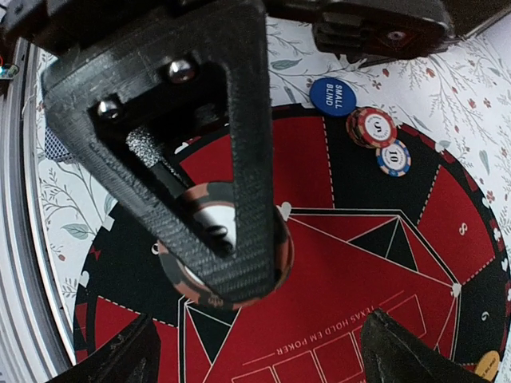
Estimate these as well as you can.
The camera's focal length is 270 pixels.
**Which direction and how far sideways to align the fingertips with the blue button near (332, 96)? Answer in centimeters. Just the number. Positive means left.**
-7.4

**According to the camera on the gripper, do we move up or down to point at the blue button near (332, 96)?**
up

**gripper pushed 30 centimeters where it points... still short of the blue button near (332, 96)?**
No.

